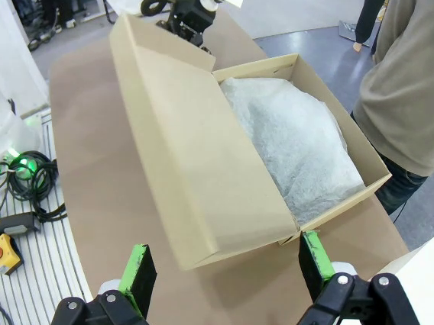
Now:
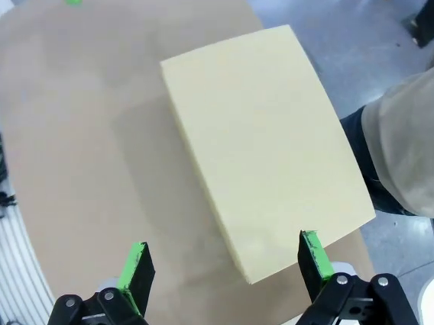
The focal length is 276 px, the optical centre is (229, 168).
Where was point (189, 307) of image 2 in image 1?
[237, 290]
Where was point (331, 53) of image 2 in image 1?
hidden
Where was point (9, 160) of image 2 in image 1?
[62, 164]
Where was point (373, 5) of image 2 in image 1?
[365, 70]
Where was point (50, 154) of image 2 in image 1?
[104, 158]
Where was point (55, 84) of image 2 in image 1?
[110, 107]
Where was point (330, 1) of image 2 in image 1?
[328, 72]
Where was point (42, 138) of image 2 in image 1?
[97, 146]
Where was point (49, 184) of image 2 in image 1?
[101, 181]
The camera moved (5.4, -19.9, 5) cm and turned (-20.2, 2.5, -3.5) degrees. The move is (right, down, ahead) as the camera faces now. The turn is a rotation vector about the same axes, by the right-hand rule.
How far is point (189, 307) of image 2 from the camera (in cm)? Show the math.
Same point in image 1: (237, 290)
Lens distortion: too large to triangulate
Depth by eye ≈ 43.6 cm
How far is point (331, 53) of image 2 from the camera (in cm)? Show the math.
Same point in image 1: hidden, so can't triangulate
Depth by eye ≈ 157.6 cm
